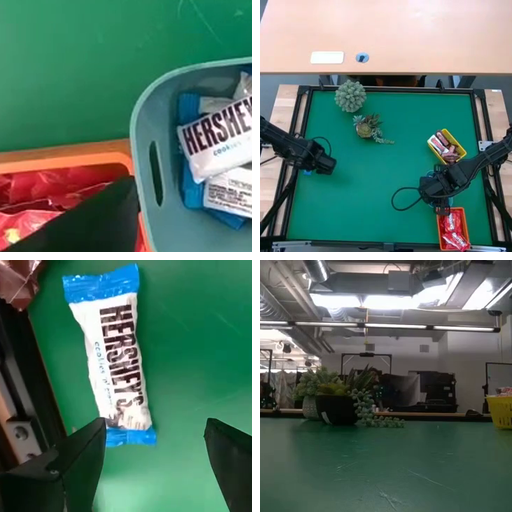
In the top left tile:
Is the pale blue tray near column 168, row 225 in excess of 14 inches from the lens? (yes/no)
No.

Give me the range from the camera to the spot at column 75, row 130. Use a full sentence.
In this image, the depth of the spot at column 75, row 130 is roughly 9.7 inches.

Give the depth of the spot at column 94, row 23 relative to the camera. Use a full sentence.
Along the camera's viewing axis, the spot at column 94, row 23 is 8.8 inches out.

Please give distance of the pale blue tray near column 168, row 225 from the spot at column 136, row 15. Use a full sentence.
From the pale blue tray near column 168, row 225 to the spot at column 136, row 15 it is 4.3 inches.

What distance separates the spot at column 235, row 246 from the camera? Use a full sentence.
From the lens, the spot at column 235, row 246 is about 7.9 inches away.

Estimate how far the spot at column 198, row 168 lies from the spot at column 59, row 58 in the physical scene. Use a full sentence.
Going straight from the spot at column 59, row 58 to the spot at column 198, row 168 covers 3.9 inches.

